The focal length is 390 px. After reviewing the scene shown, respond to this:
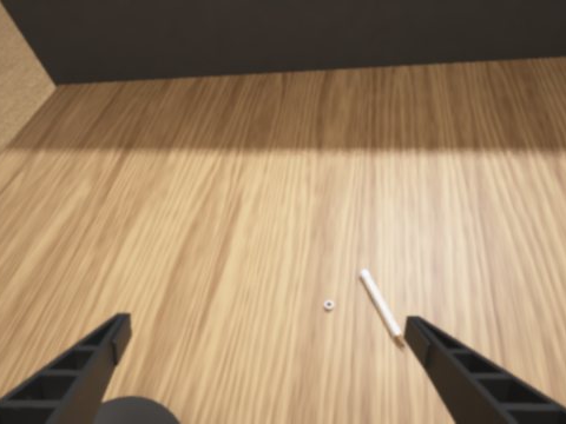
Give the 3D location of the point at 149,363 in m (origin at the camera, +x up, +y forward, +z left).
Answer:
(-0.182, 0.456, 0.161)

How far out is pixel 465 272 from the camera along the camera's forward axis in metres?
0.48

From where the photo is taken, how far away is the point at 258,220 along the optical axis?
1.881ft

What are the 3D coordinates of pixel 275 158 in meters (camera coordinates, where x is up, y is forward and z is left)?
(0.090, 0.653, 0.014)

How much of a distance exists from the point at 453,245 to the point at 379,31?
428mm

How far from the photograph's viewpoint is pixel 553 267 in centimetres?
47.5

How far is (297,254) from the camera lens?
0.53 metres

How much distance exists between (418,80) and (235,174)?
38.0 cm

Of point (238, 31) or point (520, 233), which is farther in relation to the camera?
point (238, 31)

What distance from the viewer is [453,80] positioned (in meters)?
0.72

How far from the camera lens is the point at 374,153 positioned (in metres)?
0.63

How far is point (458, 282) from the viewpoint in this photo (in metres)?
0.48

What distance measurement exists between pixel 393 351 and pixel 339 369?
62 millimetres

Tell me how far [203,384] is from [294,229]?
23.5cm

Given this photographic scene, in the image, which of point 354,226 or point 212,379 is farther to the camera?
point 354,226

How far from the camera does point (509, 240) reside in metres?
0.50

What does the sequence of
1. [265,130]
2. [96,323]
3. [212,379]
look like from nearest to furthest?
[212,379] → [96,323] → [265,130]

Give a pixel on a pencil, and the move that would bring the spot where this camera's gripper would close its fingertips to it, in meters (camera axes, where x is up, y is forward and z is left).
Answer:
(382, 306), offset (-0.069, 0.323, -0.118)
